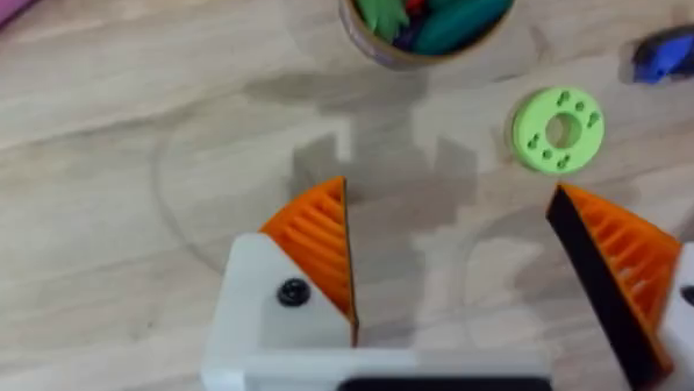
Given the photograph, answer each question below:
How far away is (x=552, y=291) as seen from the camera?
0.458 metres

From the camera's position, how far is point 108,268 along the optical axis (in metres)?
0.433

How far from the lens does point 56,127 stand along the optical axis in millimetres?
430

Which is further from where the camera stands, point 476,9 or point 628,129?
point 628,129

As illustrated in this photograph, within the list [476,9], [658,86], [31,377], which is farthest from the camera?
[658,86]

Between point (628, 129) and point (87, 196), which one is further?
point (628, 129)

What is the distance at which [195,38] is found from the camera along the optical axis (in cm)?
43.7

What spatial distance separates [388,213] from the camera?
17.62 inches

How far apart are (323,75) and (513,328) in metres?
0.338

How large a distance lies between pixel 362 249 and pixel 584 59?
0.314 m

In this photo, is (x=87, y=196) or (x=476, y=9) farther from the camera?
(x=87, y=196)

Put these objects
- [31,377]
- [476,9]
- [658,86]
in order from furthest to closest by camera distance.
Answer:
1. [658,86]
2. [31,377]
3. [476,9]

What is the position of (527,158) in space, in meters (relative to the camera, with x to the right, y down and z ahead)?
(0.185, -0.038, 0.436)

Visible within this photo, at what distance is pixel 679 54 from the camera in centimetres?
42.6

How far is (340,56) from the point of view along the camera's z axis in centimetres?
44.5

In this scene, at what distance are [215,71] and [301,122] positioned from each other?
102 mm

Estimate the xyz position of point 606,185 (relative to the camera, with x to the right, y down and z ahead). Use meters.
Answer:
(0.281, -0.011, 0.460)

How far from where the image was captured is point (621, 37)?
46.1 cm

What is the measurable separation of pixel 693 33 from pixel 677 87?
0.200 feet

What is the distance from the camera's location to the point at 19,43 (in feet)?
1.401

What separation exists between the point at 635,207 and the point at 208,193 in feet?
1.504

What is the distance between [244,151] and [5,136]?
239 mm

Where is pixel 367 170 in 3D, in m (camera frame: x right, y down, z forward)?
(0.022, -0.026, 0.446)
